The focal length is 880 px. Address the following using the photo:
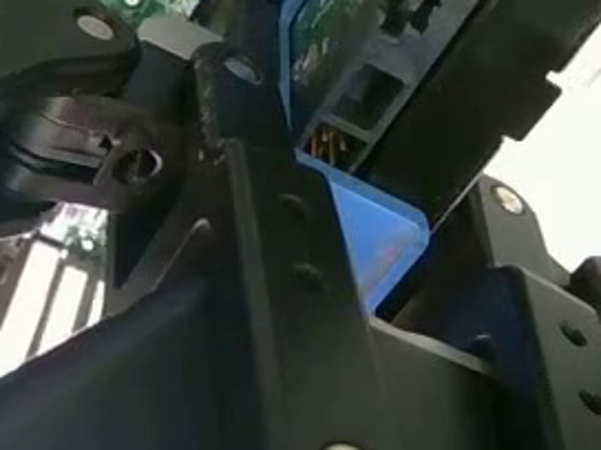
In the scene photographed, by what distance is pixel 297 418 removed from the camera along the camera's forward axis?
67 millimetres

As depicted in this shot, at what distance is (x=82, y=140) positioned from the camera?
106 millimetres

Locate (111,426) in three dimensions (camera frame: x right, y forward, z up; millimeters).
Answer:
(-14, 68, -15)

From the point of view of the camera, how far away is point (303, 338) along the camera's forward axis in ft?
0.244

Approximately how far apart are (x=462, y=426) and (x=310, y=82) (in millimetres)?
56

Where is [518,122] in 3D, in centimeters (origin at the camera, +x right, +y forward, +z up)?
(2.9, 11.6, 1.4)

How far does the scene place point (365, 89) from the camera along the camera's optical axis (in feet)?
0.378

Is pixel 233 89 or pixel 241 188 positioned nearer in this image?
pixel 241 188

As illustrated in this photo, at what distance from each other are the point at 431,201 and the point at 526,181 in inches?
15.60

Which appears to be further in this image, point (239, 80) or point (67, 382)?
point (239, 80)

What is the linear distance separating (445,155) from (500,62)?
1.5 centimetres

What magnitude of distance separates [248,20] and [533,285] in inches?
2.44

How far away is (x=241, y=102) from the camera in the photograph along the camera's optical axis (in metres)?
0.110

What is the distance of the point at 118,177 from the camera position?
107mm

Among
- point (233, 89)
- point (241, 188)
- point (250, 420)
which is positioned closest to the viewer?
point (250, 420)

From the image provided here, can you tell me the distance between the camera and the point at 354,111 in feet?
0.385

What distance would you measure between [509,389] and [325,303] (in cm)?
2.3

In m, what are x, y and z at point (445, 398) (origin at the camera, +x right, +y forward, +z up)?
(0.014, 0.088, -0.016)

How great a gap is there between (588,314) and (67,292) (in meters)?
0.433

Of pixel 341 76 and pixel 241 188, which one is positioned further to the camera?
pixel 341 76

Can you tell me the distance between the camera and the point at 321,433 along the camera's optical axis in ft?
0.221

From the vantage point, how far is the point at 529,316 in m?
0.095

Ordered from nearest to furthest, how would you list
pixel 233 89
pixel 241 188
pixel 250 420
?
1. pixel 250 420
2. pixel 241 188
3. pixel 233 89
